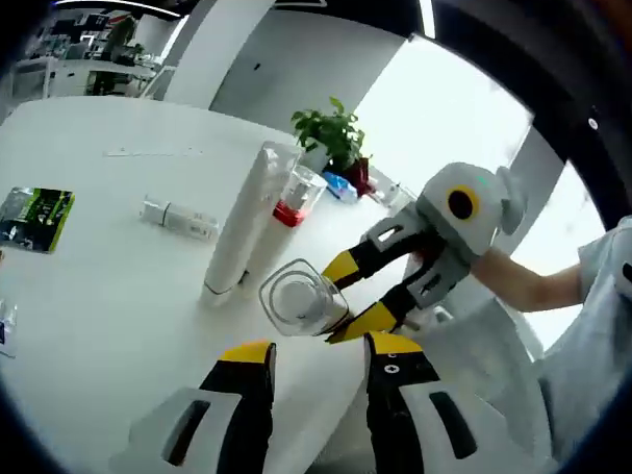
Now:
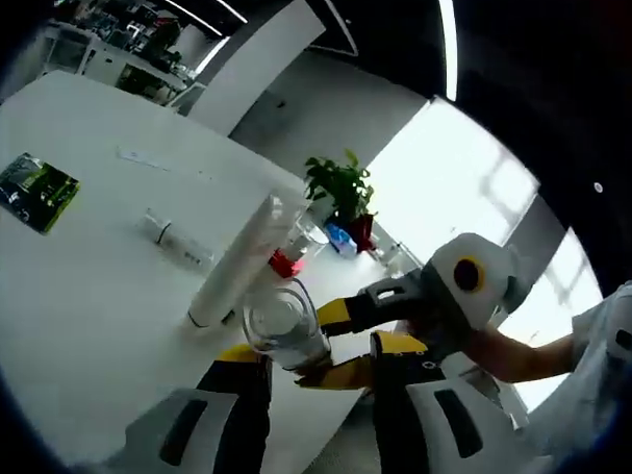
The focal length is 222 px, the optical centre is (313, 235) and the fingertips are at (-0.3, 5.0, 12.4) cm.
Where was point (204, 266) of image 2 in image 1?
[211, 235]
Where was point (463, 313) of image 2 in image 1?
[463, 240]
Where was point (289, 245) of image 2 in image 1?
[290, 194]
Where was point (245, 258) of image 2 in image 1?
[250, 215]
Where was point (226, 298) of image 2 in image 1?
[238, 260]
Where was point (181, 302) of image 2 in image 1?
[195, 275]
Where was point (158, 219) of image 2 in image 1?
[157, 202]
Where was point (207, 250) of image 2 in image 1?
[211, 219]
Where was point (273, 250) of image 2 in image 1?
[275, 202]
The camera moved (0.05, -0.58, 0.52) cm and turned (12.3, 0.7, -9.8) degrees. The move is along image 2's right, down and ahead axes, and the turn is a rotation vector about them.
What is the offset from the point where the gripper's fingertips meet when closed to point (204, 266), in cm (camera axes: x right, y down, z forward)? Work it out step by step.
Match in image 1: (211, 235)
Lens distortion: small
With the camera's turn undone = (211, 235) rotated by (-12.3, -0.7, 9.8) degrees = (204, 265)
Shift in y = 265 - 266 = -1 px, too small to triangulate
Estimated depth ~ 27.6 cm
Right of the camera ~ -14.9 cm
Down from the camera ~ 4.2 cm
From the fingertips = (right, down, depth) - fingertips = (-14.9, 4.2, 27.6) - (-0.3, 5.0, 12.4) = (-14.6, -0.8, 15.2) cm
Would the fingertips close on that exact spot? no
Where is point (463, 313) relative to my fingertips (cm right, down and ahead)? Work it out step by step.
Match in image 1: (463, 240)
Lens distortion: too large to triangulate
Estimated depth ~ 13.4 cm
Right of the camera ~ 11.6 cm
Down from the camera ~ 6.0 cm
From the fingertips = (right, down, depth) - fingertips = (11.6, 6.0, 13.4) - (-0.3, 5.0, 12.4) = (11.9, 1.0, 1.0) cm
Would the fingertips close on that exact spot? no
